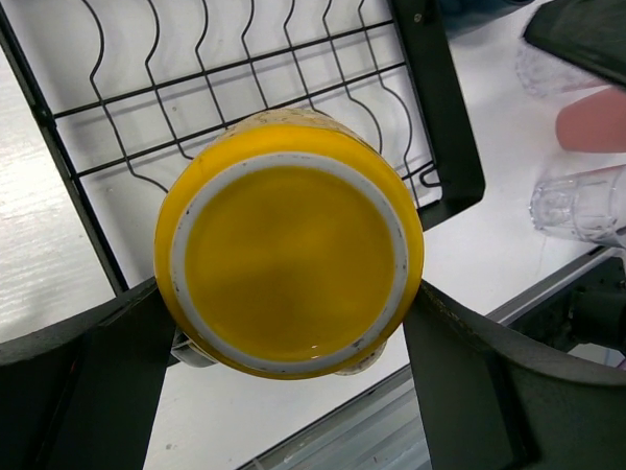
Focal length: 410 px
Question: If I'm looking through this camera, how far away is point column 524, row 111? Answer in a sentence.
Answer: I'd say 45.2cm.

Question: please estimate depth for point column 50, row 268
Tell me briefly.
Answer: 26.8cm.

Question: what is distance of point column 377, row 395 to the camera
Tell me briefly.
Answer: 38.3cm from the camera.

